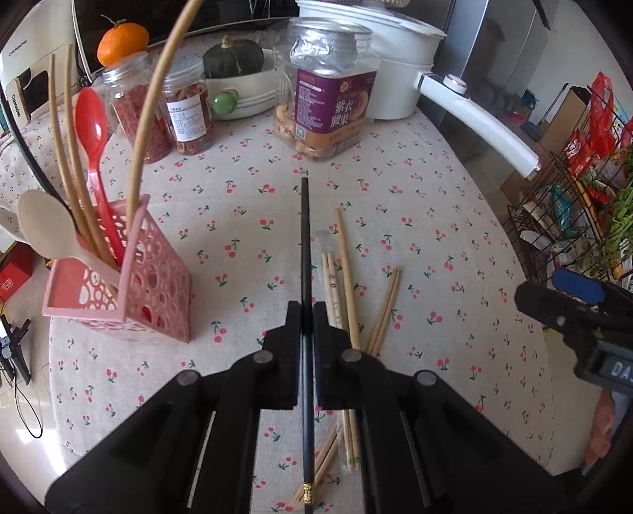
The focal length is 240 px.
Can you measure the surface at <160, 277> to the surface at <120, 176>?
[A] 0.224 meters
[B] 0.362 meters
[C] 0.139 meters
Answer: A
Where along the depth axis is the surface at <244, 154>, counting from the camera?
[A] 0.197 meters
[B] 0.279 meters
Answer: B
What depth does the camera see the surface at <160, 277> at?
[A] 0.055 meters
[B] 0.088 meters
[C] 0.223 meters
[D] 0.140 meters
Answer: D
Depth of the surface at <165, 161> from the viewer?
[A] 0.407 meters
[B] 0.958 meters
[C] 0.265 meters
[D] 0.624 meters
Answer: C
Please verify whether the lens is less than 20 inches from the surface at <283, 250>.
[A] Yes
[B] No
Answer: A
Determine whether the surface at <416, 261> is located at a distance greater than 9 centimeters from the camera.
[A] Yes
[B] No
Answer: A
